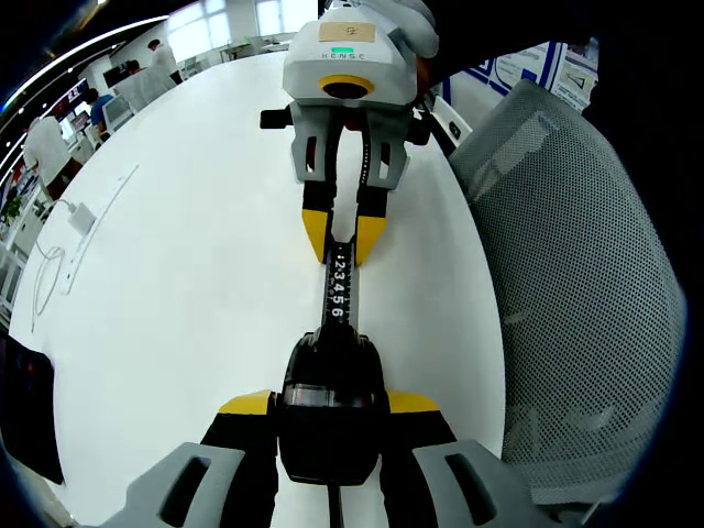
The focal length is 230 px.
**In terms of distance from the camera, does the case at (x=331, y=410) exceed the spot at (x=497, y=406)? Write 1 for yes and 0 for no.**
0

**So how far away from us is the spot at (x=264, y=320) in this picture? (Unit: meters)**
About 0.18 meters from the camera.

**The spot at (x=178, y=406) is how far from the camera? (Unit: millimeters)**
141 millimeters.

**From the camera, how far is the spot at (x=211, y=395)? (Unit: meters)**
The spot at (x=211, y=395) sits about 0.15 meters away.

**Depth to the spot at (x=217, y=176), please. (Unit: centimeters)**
Somewhere near 26 centimeters.

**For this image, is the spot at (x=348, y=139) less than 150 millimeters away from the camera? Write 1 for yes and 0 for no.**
0

